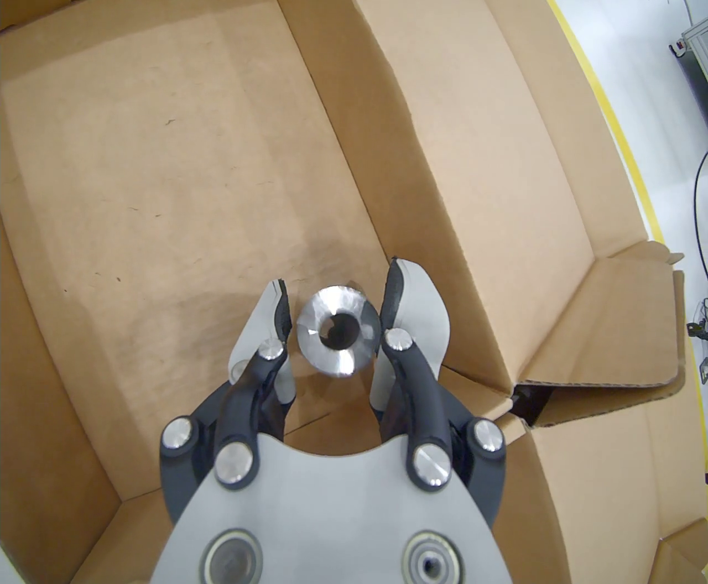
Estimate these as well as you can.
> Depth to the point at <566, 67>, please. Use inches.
roughly 8.5 inches
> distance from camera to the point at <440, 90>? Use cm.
roughly 12.8 centimetres
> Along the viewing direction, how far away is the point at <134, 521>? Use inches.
roughly 4.9 inches
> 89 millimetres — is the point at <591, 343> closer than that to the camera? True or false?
false
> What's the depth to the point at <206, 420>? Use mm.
roughly 75 millimetres
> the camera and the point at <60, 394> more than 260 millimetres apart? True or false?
false
